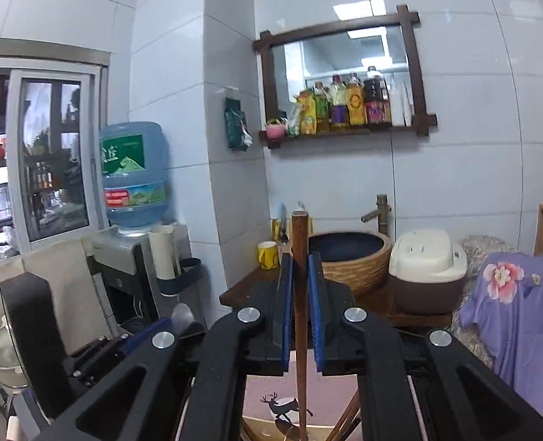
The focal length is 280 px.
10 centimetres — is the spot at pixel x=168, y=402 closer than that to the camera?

yes

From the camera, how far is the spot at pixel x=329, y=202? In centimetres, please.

From the lens, the spot at pixel x=329, y=202 is about 121.0 centimetres away.

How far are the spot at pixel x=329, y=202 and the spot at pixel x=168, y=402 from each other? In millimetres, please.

Straight-line distance, the spot at pixel x=329, y=202 to the spot at pixel x=168, y=402: 1195 millimetres.

